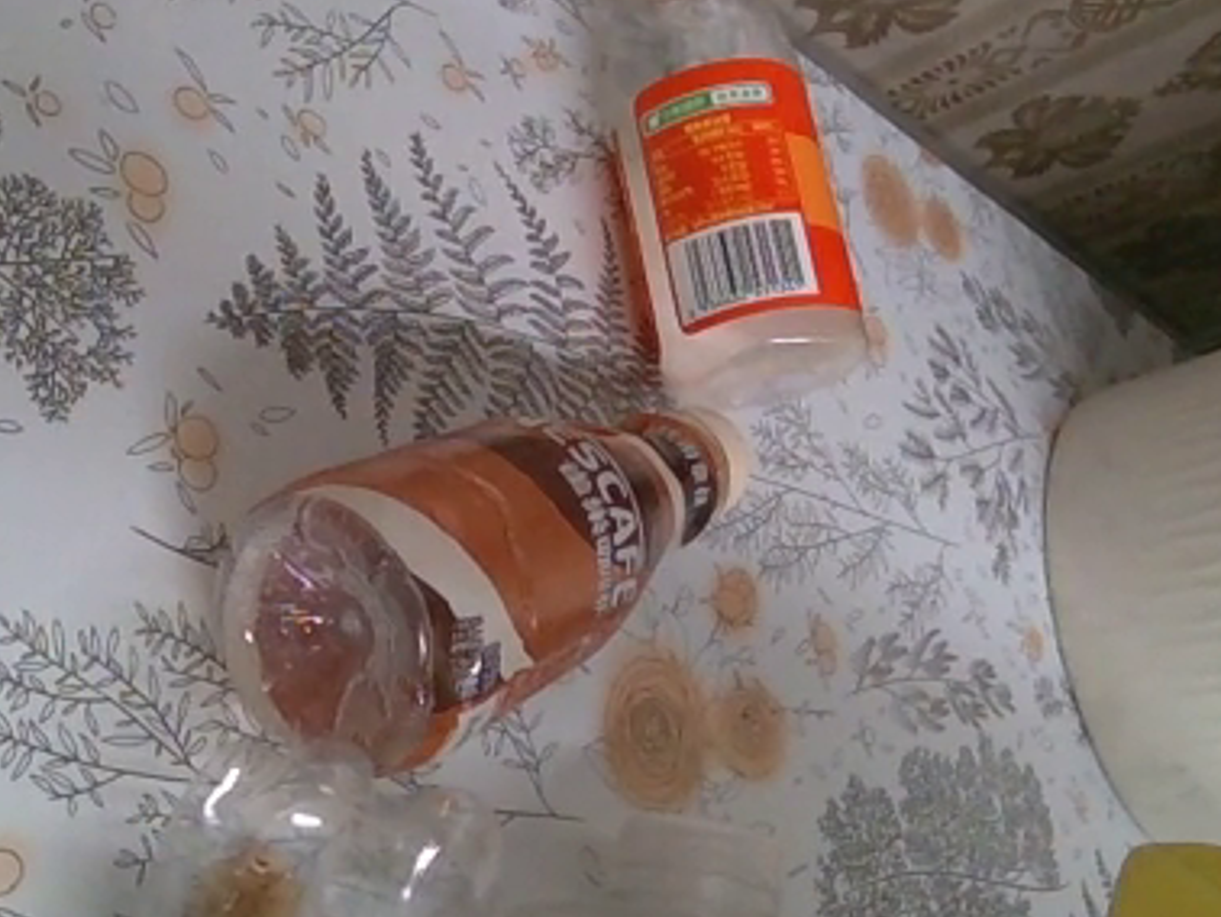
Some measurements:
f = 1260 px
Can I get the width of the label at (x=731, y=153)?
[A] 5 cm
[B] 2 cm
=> A
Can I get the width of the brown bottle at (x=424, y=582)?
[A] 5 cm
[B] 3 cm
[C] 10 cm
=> A
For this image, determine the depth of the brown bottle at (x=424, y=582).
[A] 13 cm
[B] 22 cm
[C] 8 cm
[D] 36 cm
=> B
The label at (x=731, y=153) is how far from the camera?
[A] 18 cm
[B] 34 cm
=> B
